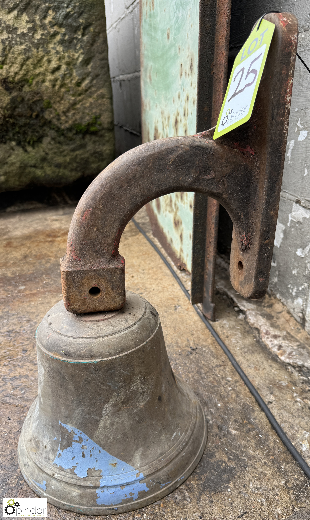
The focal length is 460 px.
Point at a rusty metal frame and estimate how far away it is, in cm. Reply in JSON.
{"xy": [191, 171], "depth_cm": 54.4}
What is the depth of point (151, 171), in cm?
53.6
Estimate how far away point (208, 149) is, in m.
0.54
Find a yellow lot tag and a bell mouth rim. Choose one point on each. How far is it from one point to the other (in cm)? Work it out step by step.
Yellow lot tag: pixel (245, 79), depth ≈ 49.6 cm
Bell mouth rim: pixel (146, 478), depth ≈ 61.5 cm
Difference across the image ≈ 50.0 cm
Depth difference = 61.5 - 49.6 = 11.9 cm
Distance = √(difference across the image² + depth difference²) = √(50.0² + 11.9²) = 51.4 cm
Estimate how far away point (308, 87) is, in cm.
81.5
